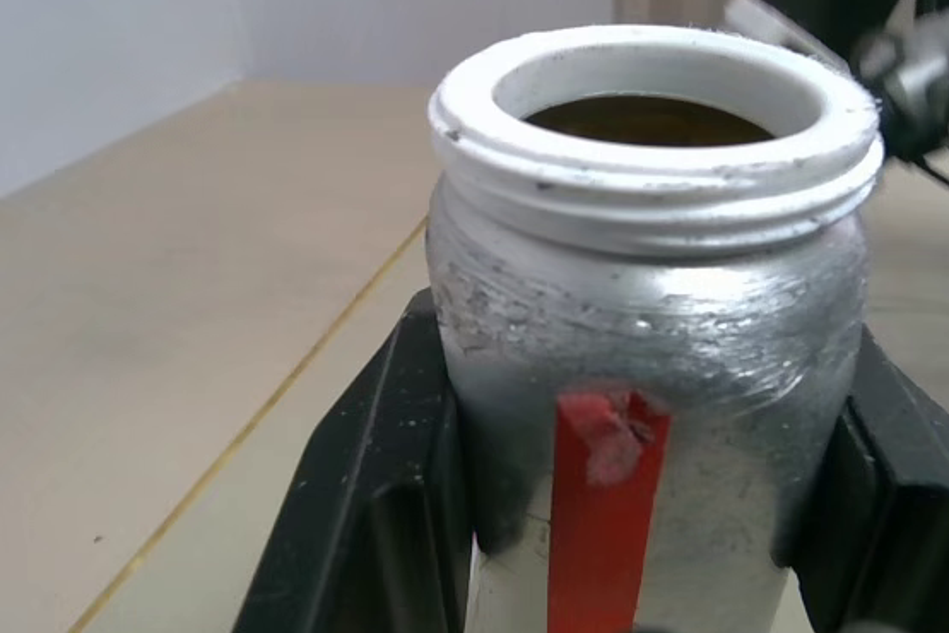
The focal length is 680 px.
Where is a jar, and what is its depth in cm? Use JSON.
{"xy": [640, 406], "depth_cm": 5.7}
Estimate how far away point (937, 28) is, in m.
0.298
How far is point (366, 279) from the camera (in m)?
0.409
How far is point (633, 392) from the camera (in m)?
0.057
